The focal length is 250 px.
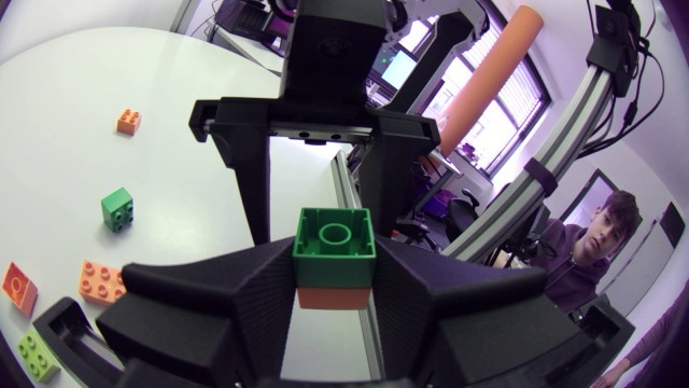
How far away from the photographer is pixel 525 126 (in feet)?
9.178

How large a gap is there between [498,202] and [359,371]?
0.230 metres

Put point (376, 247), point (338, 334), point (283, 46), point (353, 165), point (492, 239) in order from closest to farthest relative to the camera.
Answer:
1. point (376, 247)
2. point (492, 239)
3. point (338, 334)
4. point (353, 165)
5. point (283, 46)

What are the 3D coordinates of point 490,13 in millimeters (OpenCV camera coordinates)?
(1828, -1885, 1929)

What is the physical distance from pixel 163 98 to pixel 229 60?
1.484ft

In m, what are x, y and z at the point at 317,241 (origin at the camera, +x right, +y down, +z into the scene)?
(-0.008, 0.031, 0.113)

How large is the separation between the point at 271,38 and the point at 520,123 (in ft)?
11.693

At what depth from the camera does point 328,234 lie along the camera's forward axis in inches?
4.23

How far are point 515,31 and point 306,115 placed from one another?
2.671 m

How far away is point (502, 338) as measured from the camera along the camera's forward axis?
2.8cm

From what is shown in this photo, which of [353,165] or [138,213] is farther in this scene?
[353,165]

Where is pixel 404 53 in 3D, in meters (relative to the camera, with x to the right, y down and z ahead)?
(0.550, -0.947, 1.674)

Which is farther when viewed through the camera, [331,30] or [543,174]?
[543,174]

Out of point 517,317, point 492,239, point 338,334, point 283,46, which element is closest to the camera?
point 517,317

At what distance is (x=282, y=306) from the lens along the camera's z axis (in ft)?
0.242

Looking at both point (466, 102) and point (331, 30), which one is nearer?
point (331, 30)

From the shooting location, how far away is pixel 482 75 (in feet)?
6.120

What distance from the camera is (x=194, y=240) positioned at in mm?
222

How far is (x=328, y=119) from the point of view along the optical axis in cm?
14.2

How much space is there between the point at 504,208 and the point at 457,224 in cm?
141.4

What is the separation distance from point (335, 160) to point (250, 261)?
484 mm

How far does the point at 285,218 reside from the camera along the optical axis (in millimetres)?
337

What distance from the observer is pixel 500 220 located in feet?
0.632
